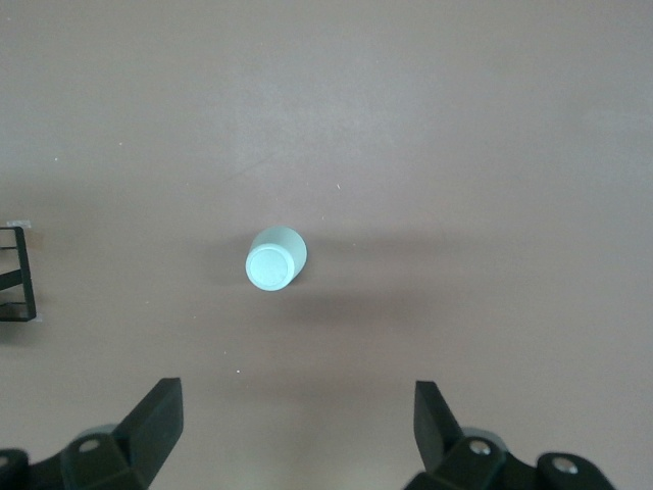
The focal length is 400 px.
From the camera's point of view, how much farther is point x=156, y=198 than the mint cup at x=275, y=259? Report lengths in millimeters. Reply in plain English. 73 millimetres behind.
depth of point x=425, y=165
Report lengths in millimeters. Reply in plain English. It's about 508 millimetres away.
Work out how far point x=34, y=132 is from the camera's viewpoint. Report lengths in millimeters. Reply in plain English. 502 millimetres, roughly.
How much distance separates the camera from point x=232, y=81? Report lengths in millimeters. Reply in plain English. It's 490 millimetres away.
